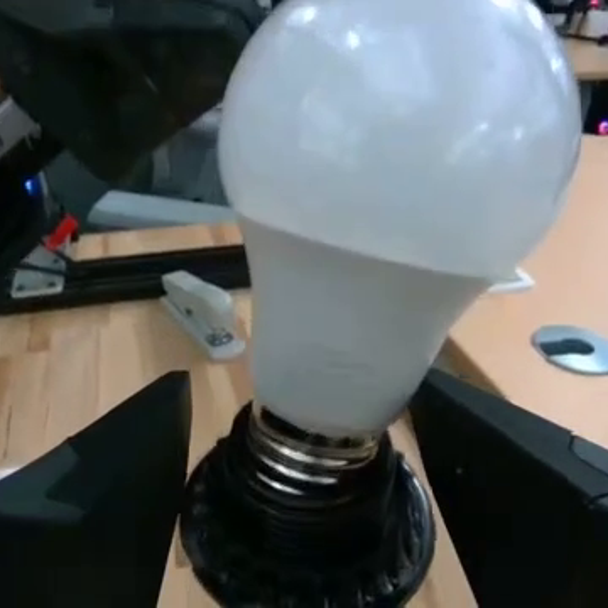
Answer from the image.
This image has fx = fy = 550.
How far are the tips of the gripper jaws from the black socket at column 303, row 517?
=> 1.0 inches
